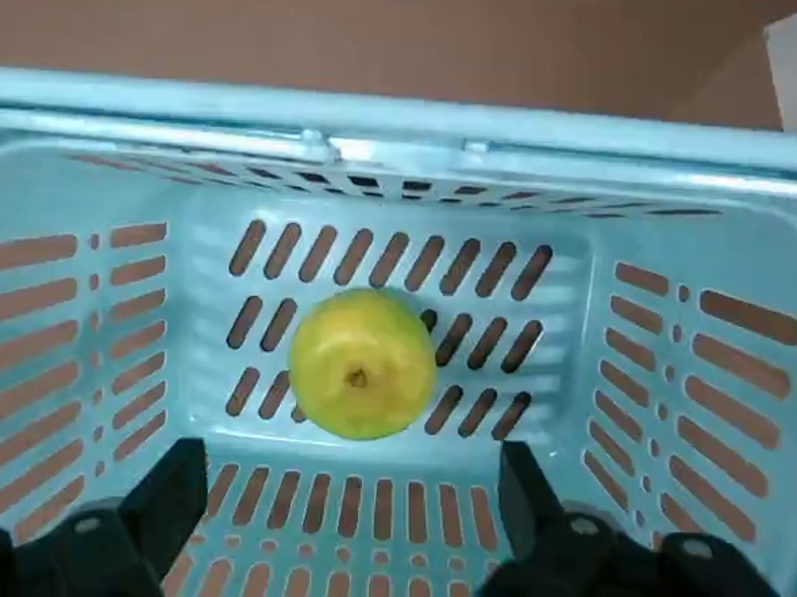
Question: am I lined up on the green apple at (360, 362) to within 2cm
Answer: Yes.

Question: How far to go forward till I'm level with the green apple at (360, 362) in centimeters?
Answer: Around 11.1cm.

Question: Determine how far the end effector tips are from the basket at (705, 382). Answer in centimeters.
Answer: Around 15.8cm.

